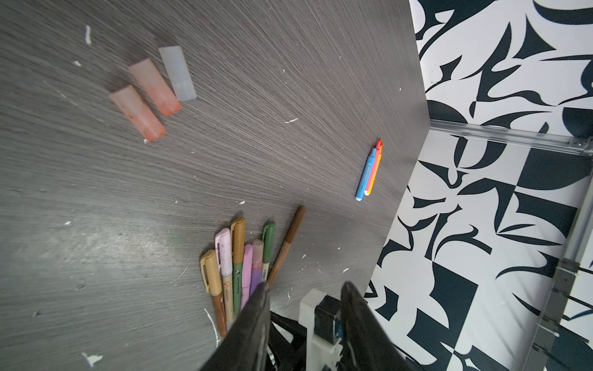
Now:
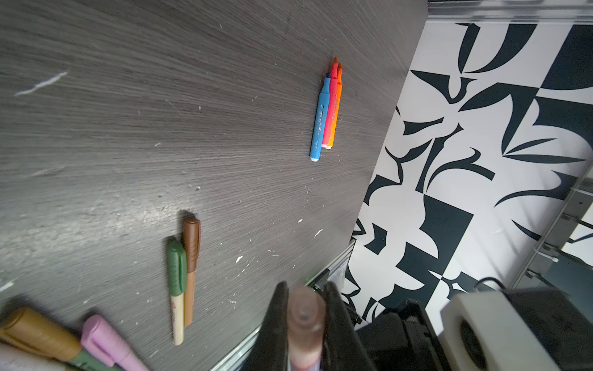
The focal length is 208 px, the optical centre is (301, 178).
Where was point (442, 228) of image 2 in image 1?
[450, 297]
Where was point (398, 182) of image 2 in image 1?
[409, 248]
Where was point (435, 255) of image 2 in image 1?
[446, 325]
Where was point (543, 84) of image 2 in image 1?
[518, 183]
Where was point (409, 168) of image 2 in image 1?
[418, 236]
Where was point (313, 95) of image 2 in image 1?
[365, 156]
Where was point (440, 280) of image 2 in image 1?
[452, 354]
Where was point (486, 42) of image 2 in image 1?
[473, 150]
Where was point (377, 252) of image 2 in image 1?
[388, 318]
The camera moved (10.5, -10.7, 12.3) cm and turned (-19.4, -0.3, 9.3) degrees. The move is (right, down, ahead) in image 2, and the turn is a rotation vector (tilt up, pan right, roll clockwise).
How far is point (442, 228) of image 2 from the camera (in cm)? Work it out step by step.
Match in image 1: (450, 297)
Lens distortion: small, but non-square pixels can throw off triangulation
Estimated depth ~ 63.5 cm
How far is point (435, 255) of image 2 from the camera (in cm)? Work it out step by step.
Match in image 1: (446, 325)
Lens distortion: small, but non-square pixels can throw off triangulation
Estimated depth ~ 65.1 cm
